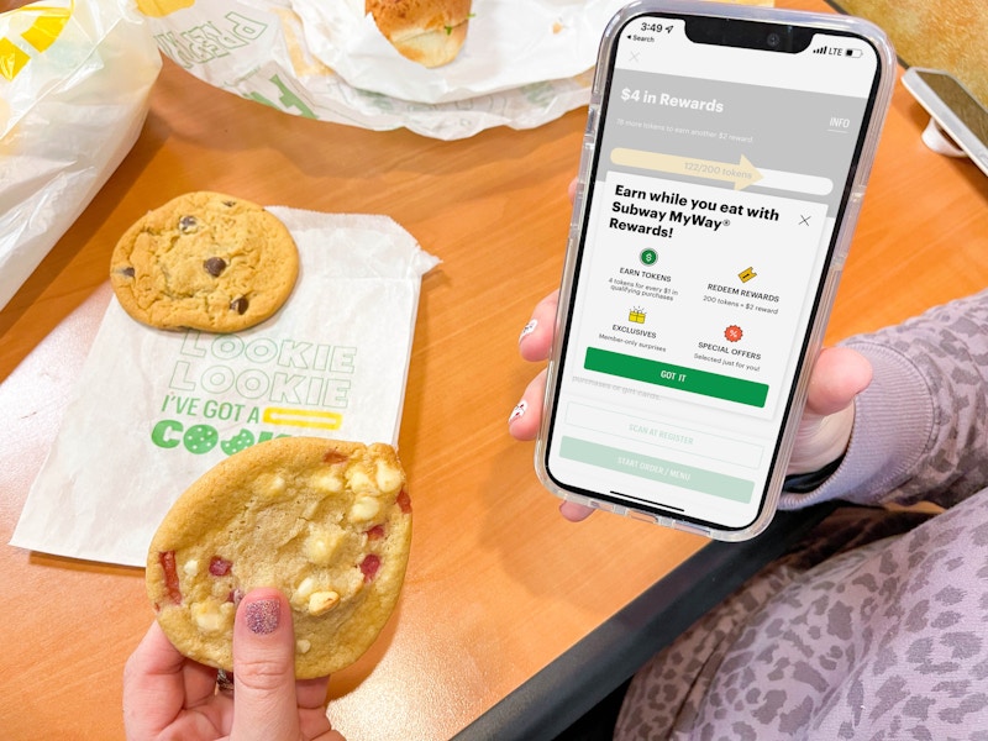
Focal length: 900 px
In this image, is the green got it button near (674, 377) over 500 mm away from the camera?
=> Nope.
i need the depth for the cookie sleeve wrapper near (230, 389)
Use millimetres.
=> 321
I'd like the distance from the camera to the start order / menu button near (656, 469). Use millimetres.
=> 266
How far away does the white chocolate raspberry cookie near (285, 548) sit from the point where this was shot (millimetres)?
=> 274
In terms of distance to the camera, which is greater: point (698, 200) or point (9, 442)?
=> point (9, 442)
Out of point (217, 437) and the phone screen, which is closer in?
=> phone screen
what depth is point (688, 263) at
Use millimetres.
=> 253
